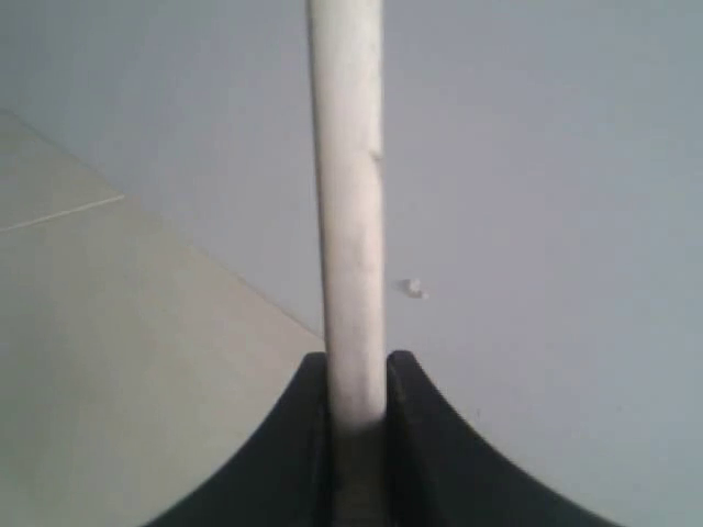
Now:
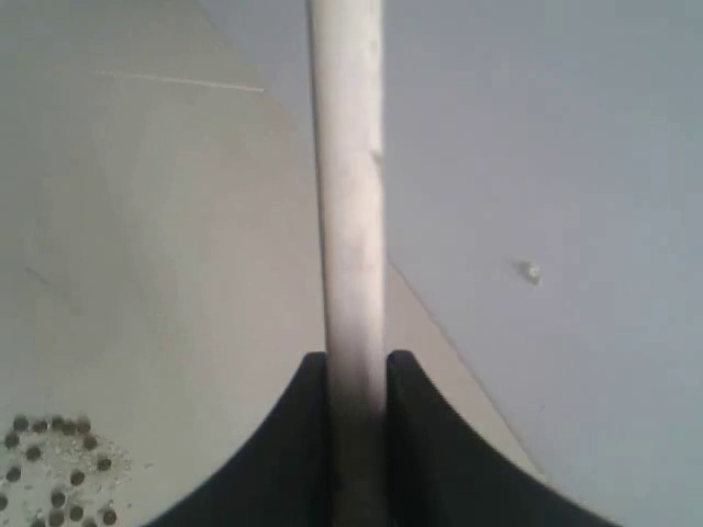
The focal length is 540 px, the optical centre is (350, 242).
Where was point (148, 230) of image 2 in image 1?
[20, 396]
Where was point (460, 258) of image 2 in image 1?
hidden
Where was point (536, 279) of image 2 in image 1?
[419, 294]
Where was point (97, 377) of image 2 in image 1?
out of view
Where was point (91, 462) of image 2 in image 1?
out of view
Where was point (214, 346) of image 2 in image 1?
[120, 498]
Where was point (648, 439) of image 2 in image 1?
[573, 413]
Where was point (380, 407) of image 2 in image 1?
moved
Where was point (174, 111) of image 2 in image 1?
[26, 253]
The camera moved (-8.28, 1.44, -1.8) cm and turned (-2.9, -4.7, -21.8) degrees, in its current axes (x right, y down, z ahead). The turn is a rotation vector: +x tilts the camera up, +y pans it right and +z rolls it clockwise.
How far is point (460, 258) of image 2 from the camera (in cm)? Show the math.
Match in image 1: hidden, so can't triangulate
Depth ≈ 55.2 cm
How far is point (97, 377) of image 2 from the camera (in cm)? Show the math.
Match in image 1: out of view, so can't triangulate
Depth ≈ 39.8 cm
